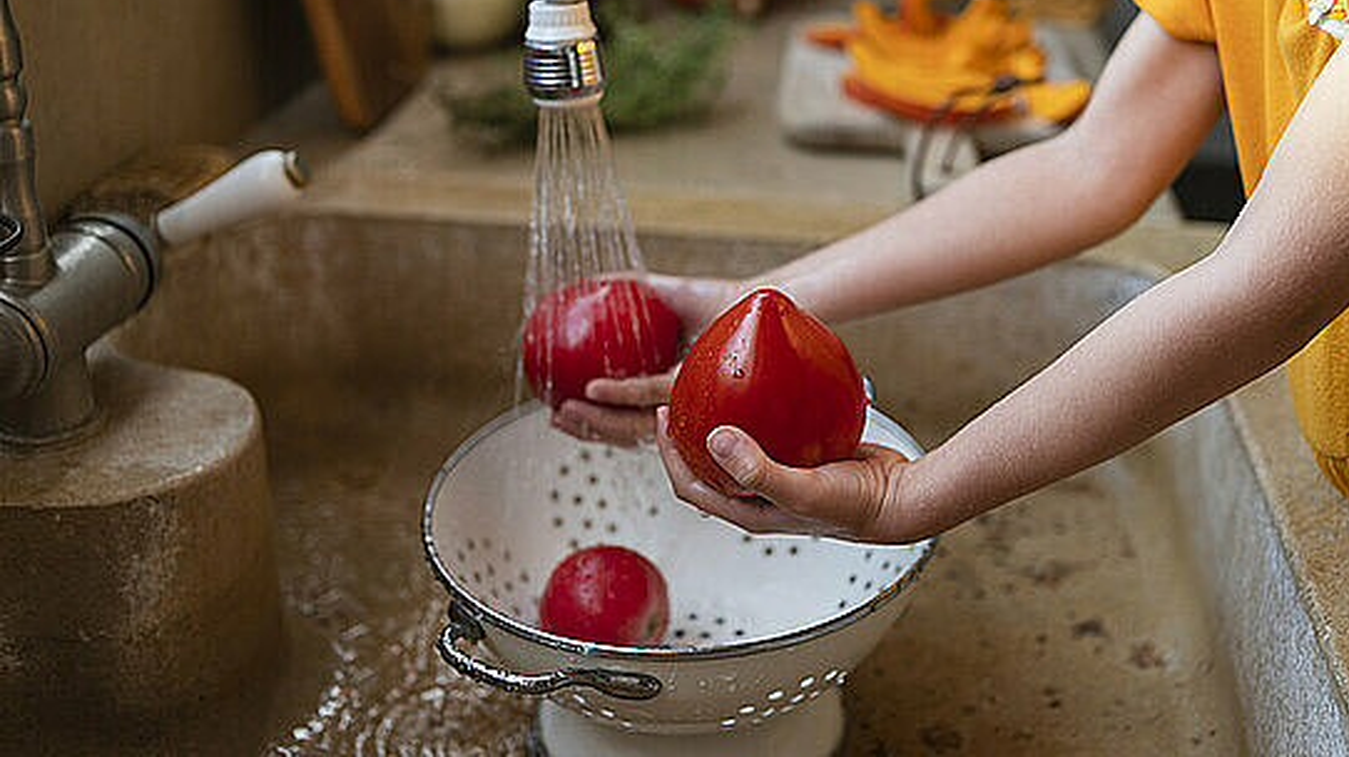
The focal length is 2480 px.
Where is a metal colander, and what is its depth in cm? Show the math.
Position in the image: (708, 564)
Edges: (424, 529), (877, 638)
Apparent size = √((877 − 424)² + (638 − 529)²) = 466 px
Physical size ≈ 22.9 cm
Depth = focal length × physical size ÷ apparent size = 2480 × 22.9 ÷ 466 = 121.9 cm
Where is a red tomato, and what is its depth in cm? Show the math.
Position in the image: (767, 387)
Edges: (670, 394), (859, 382)
Apparent size = √((859 − 670)² + (394 − 382)²) = 189 px
Physical size ≈ 8.0 cm
Depth = focal length × physical size ÷ apparent size = 2480 × 8.0 ÷ 189 = 105.0 cm
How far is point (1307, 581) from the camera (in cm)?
109.7
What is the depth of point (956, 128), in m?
1.669
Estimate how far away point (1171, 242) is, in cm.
146.3
